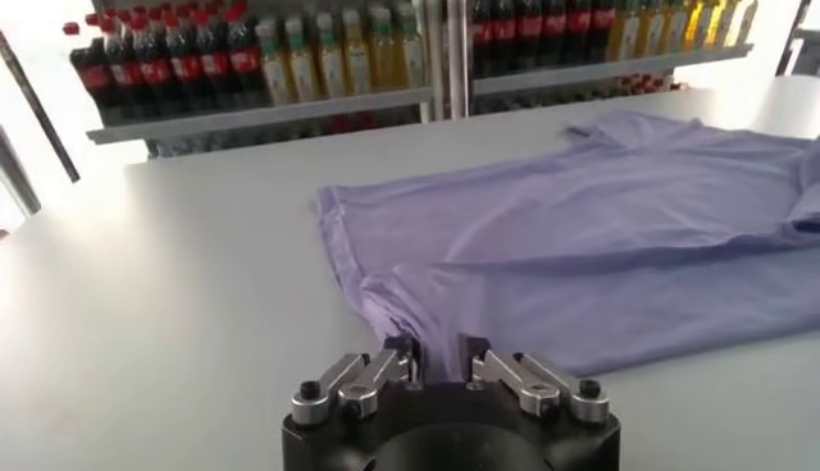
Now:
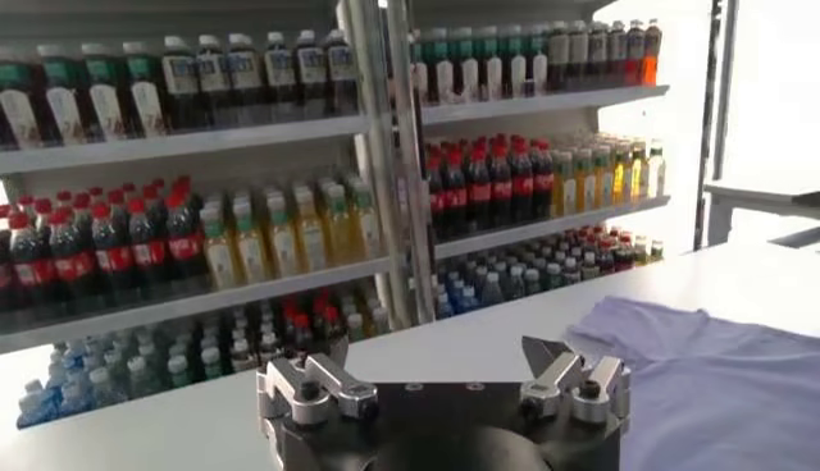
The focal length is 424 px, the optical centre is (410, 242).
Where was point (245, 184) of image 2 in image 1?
[298, 7]
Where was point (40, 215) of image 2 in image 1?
[123, 24]
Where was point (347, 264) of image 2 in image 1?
[391, 90]
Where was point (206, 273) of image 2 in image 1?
[264, 88]
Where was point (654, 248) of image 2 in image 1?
hidden
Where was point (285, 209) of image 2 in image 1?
[332, 29]
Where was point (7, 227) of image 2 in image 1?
[100, 33]
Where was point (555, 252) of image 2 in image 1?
hidden
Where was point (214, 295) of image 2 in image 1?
[272, 109]
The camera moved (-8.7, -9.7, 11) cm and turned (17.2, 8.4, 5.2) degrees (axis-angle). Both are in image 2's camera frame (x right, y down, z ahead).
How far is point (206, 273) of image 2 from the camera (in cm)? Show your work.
Match in image 1: (264, 88)
Lens distortion: small
Without the rotation = (264, 88) rotated by (-17.2, -8.4, -5.2) degrees = (193, 233)
Shift in y = 233 - 273 = -40 px
Pixels from centre = 233 - 242 = -9 px
Depth = (focal length * move down - pixels from centre * move ahead) / shift = (424 * (-9.7) - (-9) * 11) / (-40) = (-4112.8 - (-99)) / (-40) = -4013.8 / (-40) = 100.3 cm
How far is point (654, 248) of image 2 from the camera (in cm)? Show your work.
Match in image 1: hidden, so can't triangulate
Depth ≈ 142.6 cm
